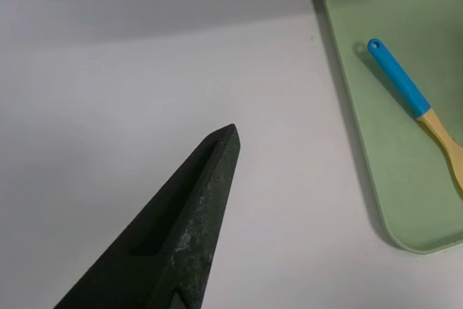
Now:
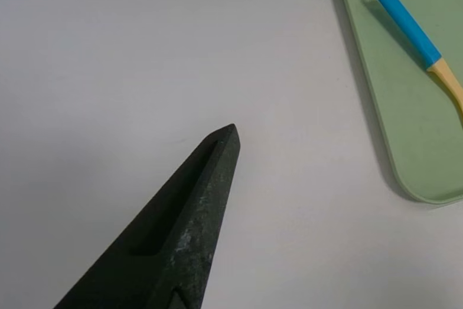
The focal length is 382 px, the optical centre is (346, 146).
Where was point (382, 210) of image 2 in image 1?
[370, 258]
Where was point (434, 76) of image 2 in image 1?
[424, 126]
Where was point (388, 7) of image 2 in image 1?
[379, 59]
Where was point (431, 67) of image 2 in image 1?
[421, 117]
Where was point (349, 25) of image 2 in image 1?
[341, 74]
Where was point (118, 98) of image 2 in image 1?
[115, 152]
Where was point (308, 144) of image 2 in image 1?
[299, 194]
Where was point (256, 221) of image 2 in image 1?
[248, 272]
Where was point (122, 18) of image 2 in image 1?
[119, 71]
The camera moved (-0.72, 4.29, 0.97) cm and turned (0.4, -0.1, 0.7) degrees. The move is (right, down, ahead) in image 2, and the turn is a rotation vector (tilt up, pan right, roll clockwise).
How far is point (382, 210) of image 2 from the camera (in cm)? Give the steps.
Match in image 1: (370, 258)
Lens distortion: small
With the camera's turn undone = (370, 258) rotated by (-0.4, 0.1, -0.7) degrees = (372, 261)
Disparity in y = 261 - 210 = 51 px
Pixels from centre = 261 - 146 = 115 px
Depth = (focal length · move down - pixels from centre · move ahead) / disparity = (382 · 4.29 - 115 · 0.97) / 51 = (1638.78 - 111.55) / 51 = 1527.23 / 51 = 29.9 cm
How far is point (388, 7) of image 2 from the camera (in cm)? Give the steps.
Match in image 1: (379, 59)
Lens distortion: small
With the camera's turn undone = (379, 59) rotated by (-0.4, 0.1, -0.7) degrees = (379, 61)
Disparity in y = 61 - 7 = 54 px
Pixels from centre = 61 - 146 = -85 px
Depth = (focal length · move down - pixels from centre · move ahead) / disparity = (382 · 4.29 - (-85) · 0.97) / 54 = (1638.78 - (-82.45)) / 54 = 1721.23 / 54 = 31.9 cm
